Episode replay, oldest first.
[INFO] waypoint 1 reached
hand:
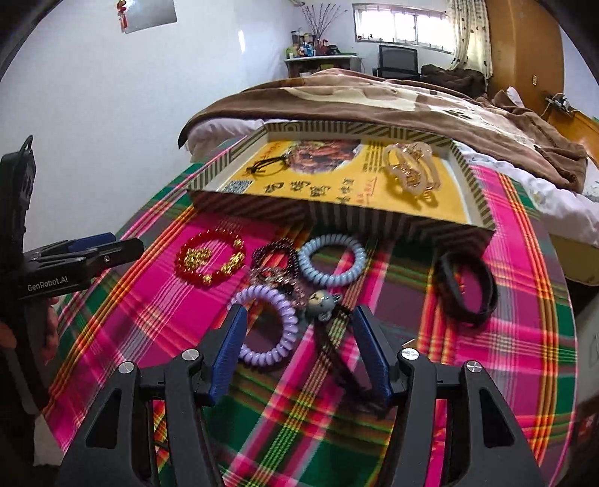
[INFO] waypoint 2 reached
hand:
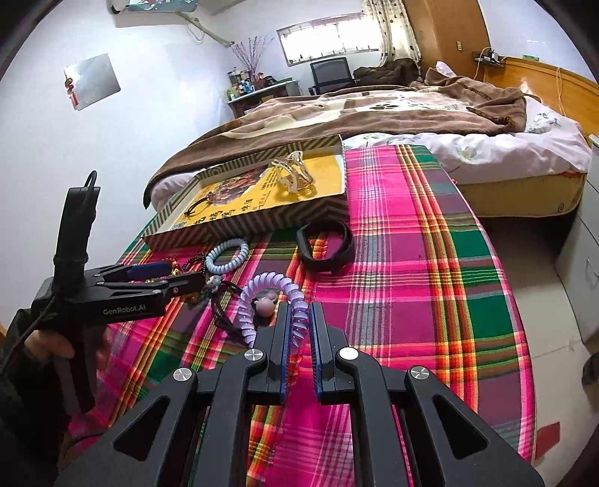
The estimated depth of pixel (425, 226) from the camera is 0.209 m.
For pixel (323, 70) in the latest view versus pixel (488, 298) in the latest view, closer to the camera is pixel (488, 298) in the latest view.
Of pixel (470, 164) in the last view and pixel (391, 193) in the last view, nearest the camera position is pixel (391, 193) in the last view.
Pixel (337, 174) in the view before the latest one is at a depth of 0.273 m.
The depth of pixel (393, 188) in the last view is 0.272 m.
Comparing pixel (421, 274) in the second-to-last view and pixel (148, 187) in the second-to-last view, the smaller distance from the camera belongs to pixel (421, 274) in the second-to-last view.
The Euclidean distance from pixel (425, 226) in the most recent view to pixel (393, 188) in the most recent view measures 0.083 m.
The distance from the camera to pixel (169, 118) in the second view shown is 1.459 m.
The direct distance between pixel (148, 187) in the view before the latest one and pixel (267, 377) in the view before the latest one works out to 1.455 m.
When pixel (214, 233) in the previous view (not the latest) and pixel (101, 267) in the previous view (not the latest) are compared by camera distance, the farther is pixel (214, 233) in the previous view (not the latest).
